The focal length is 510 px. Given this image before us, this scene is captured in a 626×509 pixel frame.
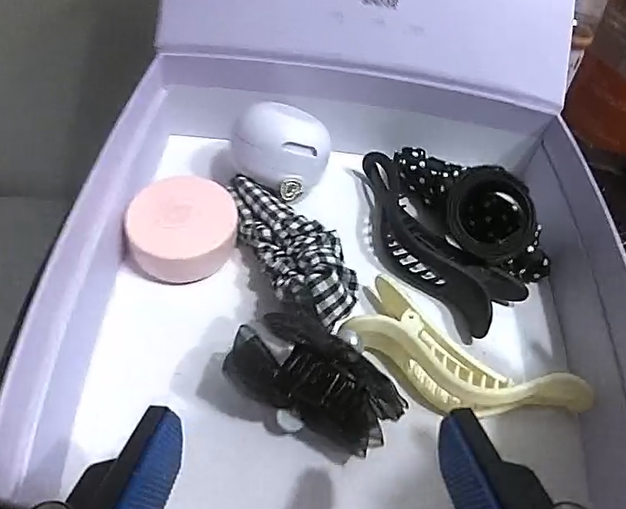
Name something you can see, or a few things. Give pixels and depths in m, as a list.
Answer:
- gingham scrunchie (300,252): 0.204 m
- open lavender box (64,310): 0.164 m
- cream clip (462,373): 0.198 m
- pale earbud case (277,144): 0.227 m
- black sheer bow clip (304,385): 0.168 m
- pink round case (181,236): 0.211 m

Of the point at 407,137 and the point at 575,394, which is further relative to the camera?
the point at 407,137

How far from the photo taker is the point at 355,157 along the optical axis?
0.939 feet

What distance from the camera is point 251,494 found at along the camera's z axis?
168 mm

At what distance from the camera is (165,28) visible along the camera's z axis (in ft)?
0.785

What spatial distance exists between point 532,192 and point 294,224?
15.0 cm

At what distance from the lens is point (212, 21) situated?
0.239 meters

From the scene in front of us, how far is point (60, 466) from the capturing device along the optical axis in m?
0.159

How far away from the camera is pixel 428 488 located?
17.6 centimetres

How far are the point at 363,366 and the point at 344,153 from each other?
0.148 meters

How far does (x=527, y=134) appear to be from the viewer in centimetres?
26.7

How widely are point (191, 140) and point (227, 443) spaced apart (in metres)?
0.173

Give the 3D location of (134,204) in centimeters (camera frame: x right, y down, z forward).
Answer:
(-7.9, -2.3, 21.7)

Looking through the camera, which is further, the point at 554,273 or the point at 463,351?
the point at 554,273

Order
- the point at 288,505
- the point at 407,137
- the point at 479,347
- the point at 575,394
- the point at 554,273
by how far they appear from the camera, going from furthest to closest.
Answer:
1. the point at 407,137
2. the point at 554,273
3. the point at 479,347
4. the point at 575,394
5. the point at 288,505

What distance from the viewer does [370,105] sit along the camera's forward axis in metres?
0.262

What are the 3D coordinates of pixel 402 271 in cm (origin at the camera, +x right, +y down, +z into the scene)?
(4.2, 0.8, 23.8)

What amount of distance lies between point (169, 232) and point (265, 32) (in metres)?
0.114
